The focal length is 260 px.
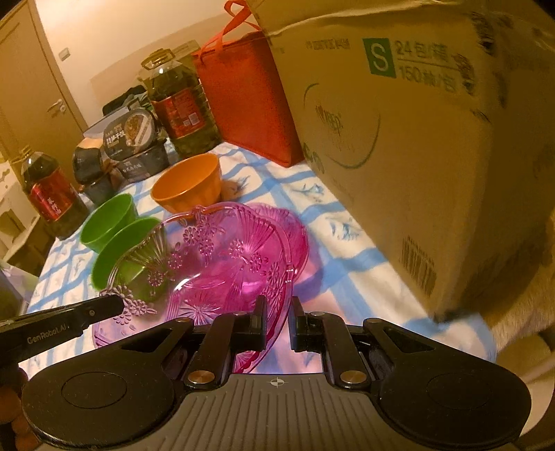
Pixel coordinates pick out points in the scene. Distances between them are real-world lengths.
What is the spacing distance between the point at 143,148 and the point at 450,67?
752 mm

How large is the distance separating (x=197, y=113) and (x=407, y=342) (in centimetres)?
74.3

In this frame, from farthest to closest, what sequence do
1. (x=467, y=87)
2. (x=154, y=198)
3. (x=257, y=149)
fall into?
(x=257, y=149) → (x=154, y=198) → (x=467, y=87)

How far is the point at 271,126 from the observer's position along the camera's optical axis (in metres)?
0.473

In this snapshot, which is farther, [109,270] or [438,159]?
[109,270]

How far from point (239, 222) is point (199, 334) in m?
0.128

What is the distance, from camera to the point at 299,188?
1.504 ft

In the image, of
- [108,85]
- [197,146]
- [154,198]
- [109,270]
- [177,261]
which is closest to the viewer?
[177,261]

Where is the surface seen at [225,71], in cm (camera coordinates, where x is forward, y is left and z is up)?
(45.2, 10.5, 35.1)

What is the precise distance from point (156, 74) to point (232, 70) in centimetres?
31.3

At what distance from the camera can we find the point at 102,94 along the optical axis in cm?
136.2

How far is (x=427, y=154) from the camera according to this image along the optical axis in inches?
5.78

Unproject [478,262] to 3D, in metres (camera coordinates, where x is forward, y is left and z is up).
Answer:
(0.168, -0.168, -0.018)

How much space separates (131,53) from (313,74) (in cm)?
181.3

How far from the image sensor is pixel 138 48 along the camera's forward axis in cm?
123.4

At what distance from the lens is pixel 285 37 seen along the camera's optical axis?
257 mm

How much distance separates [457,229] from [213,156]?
1.442 ft

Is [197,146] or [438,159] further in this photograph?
[197,146]

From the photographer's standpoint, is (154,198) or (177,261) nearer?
(177,261)

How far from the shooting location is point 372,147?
218mm

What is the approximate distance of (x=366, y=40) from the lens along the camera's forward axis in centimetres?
13.4

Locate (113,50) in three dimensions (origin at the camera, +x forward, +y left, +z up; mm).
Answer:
(1179, 1138, 1324)

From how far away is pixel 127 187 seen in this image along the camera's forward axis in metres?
0.720
